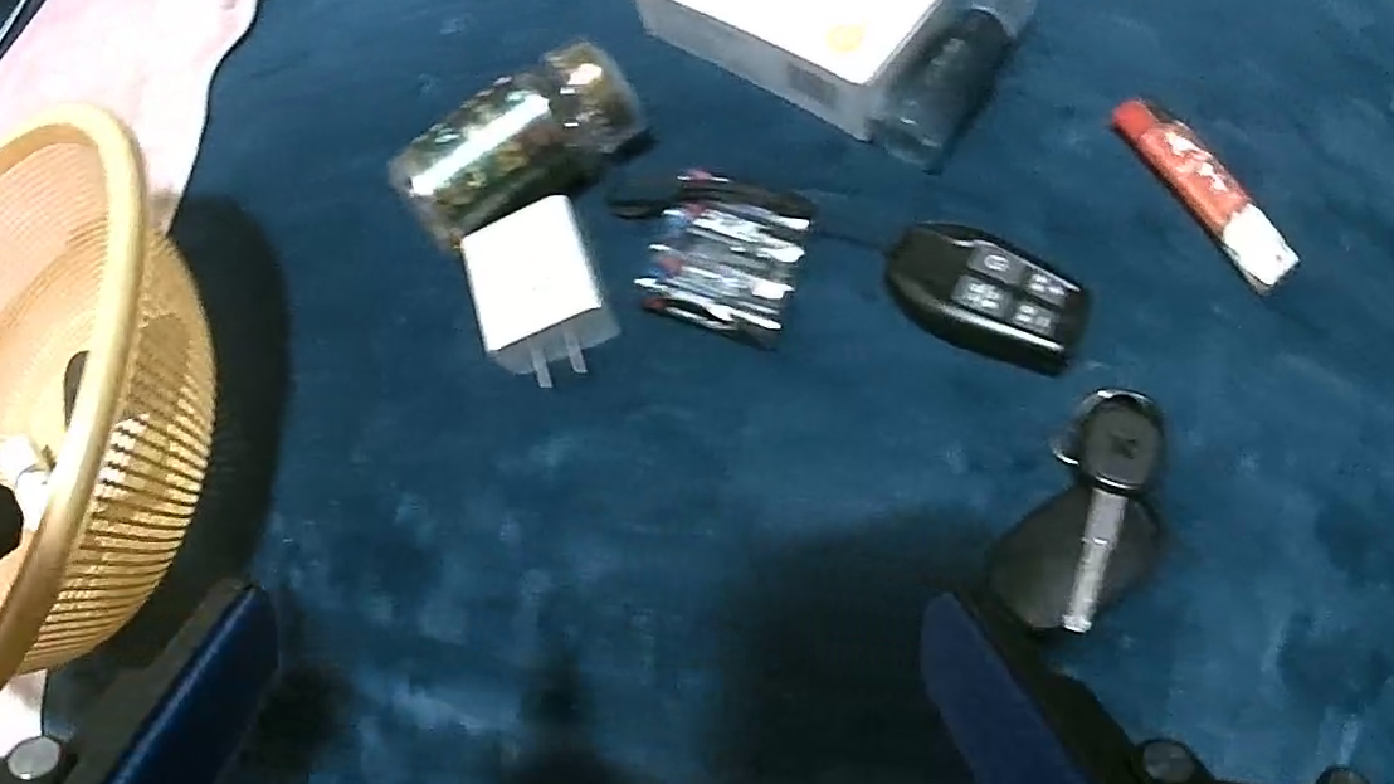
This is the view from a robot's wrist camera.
When swapping the key fob at pixel (961, 285) and the white charger at pixel (535, 285), which object travels toward the left of the frame: the white charger at pixel (535, 285) or the key fob at pixel (961, 285)? The key fob.
Say someone nudges the key fob at pixel (961, 285) straight away from the middle of the picture. Would it slide left or right? Right.
